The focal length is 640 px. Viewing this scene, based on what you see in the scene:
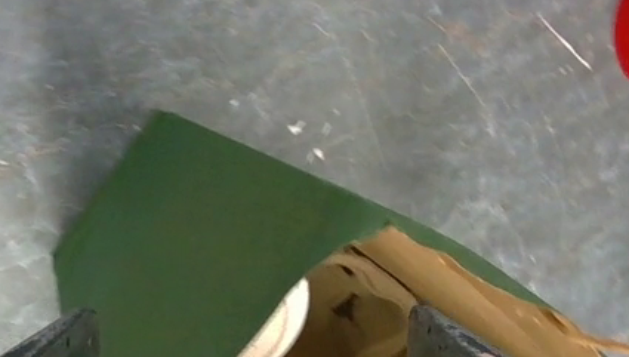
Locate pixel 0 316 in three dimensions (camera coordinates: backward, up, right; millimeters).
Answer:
(-368, -83, -191)

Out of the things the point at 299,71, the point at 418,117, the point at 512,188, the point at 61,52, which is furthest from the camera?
the point at 512,188

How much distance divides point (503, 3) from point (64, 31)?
1.009 feet

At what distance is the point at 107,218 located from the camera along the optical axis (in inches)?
13.37

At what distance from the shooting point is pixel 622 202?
22.82 inches

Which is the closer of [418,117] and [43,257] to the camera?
[43,257]

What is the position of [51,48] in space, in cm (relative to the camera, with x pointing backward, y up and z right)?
(-35.7, 7.4, -15.0)

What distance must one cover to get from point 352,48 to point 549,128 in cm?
18.8

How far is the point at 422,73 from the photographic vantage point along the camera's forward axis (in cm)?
46.7

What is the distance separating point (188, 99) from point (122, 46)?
5.1 cm

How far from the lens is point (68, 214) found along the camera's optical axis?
37.6cm

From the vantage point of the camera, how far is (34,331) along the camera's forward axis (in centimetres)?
37.9

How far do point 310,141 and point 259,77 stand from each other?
0.056 metres

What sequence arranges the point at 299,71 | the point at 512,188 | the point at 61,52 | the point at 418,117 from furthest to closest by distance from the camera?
the point at 512,188, the point at 418,117, the point at 299,71, the point at 61,52

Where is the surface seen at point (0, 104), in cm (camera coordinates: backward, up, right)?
(-35.1, 4.2, -17.7)

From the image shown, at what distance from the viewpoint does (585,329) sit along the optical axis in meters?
0.590

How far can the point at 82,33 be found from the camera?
0.363 metres

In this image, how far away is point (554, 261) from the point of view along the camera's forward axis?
1.833 feet

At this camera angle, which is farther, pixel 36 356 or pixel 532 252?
pixel 532 252

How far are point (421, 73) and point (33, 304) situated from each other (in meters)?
0.303

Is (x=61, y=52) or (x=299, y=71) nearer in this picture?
(x=61, y=52)

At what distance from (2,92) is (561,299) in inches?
18.70

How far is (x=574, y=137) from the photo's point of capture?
0.541 m
